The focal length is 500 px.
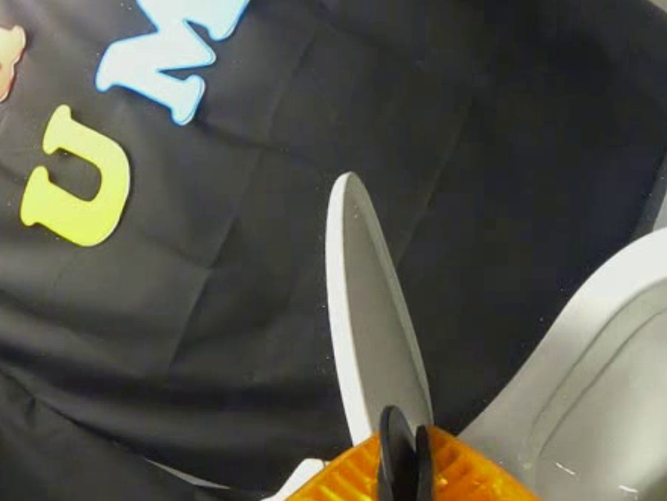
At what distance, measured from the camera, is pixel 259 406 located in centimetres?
111.9

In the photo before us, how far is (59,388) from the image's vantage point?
1.11m

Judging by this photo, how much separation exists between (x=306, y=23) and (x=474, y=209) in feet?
1.92

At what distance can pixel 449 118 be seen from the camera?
3.232 feet

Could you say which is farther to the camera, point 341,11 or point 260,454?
point 260,454

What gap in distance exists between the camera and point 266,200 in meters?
1.03

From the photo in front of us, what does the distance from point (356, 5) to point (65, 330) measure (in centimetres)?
108.9

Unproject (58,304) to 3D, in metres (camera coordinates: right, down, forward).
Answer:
(-0.676, 0.157, 1.075)

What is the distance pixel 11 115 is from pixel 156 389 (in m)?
0.84

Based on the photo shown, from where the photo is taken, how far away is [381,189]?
1.02 meters

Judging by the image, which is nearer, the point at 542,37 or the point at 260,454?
the point at 542,37

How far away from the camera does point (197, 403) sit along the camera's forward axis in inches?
43.98

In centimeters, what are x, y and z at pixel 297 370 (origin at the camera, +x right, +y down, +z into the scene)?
(-8.8, 31.1, 110.1)

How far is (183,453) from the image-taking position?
1.14 m

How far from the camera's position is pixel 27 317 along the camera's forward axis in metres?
1.08

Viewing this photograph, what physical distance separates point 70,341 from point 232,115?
73.0 cm
